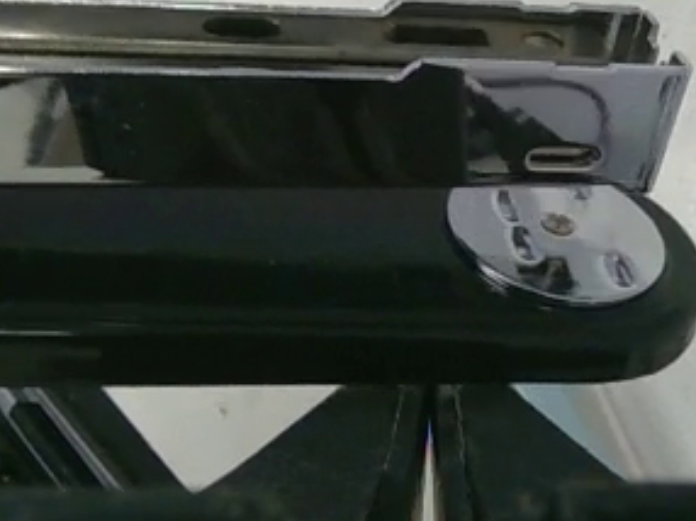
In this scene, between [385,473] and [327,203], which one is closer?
[385,473]

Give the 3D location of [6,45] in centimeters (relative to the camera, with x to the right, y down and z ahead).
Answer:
(-3.4, -2.2, 9.8)

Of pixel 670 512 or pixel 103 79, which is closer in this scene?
pixel 670 512

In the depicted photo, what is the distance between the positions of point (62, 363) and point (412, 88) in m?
0.045

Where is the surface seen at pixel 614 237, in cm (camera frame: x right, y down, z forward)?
(3.0, -0.3, 10.5)

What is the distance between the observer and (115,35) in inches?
3.91

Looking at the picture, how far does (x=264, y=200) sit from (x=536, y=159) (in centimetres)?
3.1

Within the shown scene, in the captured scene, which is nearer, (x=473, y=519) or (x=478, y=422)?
(x=473, y=519)

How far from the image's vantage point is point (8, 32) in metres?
0.098

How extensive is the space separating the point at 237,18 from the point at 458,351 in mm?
42

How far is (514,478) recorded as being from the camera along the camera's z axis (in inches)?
3.28

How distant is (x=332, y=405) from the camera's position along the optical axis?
0.345 ft

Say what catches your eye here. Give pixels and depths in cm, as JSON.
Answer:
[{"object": "stapler", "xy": [234, 281], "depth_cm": 10.3}]

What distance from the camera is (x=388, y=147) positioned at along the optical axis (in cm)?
9.8

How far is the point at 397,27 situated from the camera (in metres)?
0.102

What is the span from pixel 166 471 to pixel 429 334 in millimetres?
332

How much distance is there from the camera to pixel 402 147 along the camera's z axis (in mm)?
98

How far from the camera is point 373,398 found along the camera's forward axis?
0.349ft
